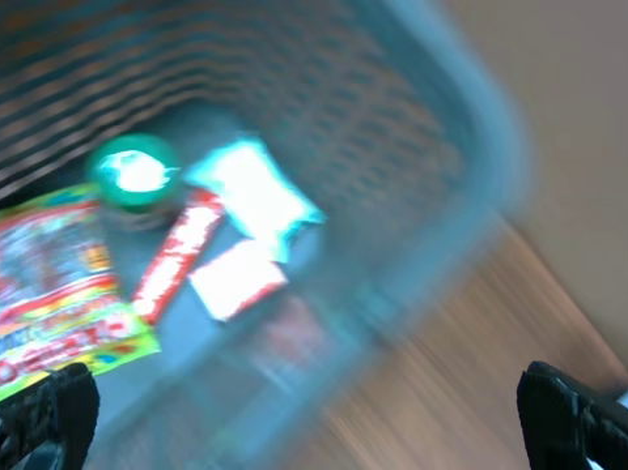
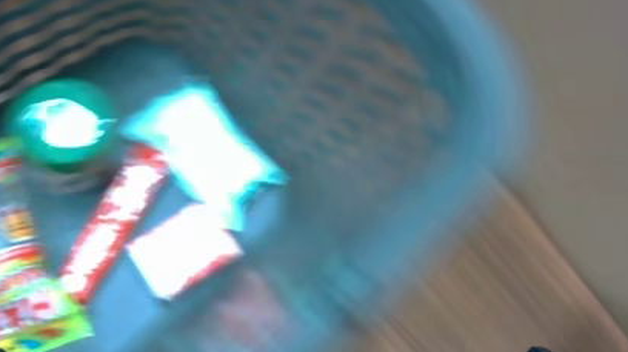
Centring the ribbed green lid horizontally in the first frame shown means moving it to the right.
